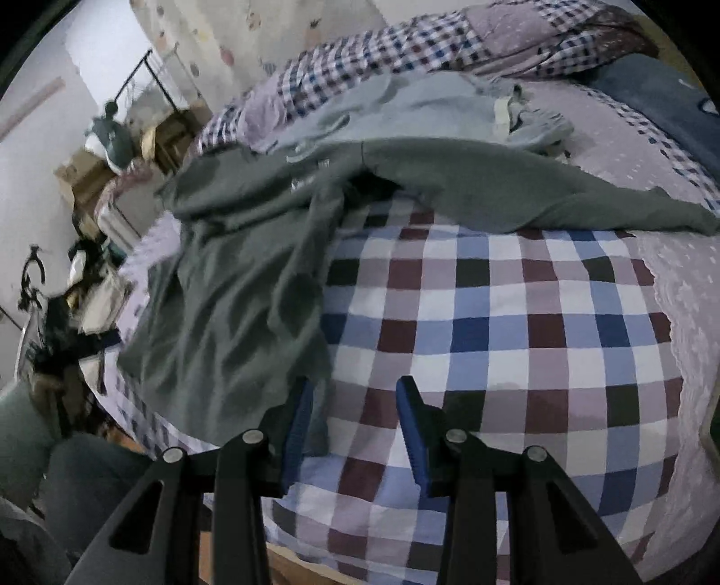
How far does the camera sit from the spot at x=443, y=487?
A) 15cm B) 6cm C) 10cm D) 22cm
Answer:
B
Tell which is farther away: the spot at x=142, y=419 or the spot at x=444, y=338.
A) the spot at x=142, y=419 B) the spot at x=444, y=338
Answer:
A
From this vantage point, how far off is the spot at x=264, y=430?
A) 8cm B) 5cm
Answer:
A
